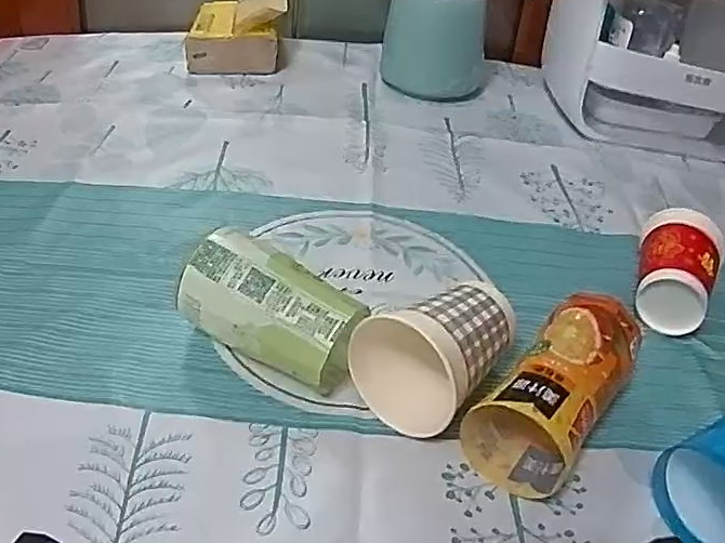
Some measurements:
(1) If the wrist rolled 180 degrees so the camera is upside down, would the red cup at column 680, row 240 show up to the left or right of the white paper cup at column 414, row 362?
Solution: left
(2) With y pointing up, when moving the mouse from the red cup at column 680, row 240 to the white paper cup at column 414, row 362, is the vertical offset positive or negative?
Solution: negative
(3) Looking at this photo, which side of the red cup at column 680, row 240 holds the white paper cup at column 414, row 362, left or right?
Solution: left
